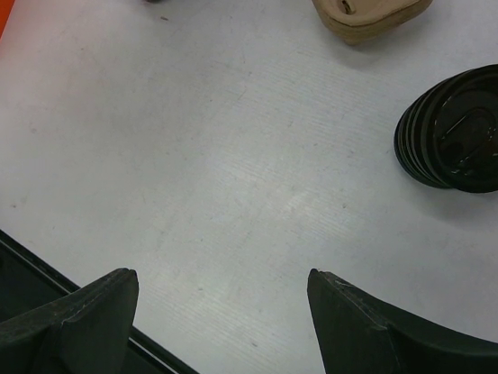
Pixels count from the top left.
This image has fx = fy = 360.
[request] Relative to my gripper, is the brown pulp cup carrier on the left or the right?
[reply] right
[request] How much more must the gripper move forward for its fingers to be level with the brown pulp cup carrier?
[reply] 9.9 inches
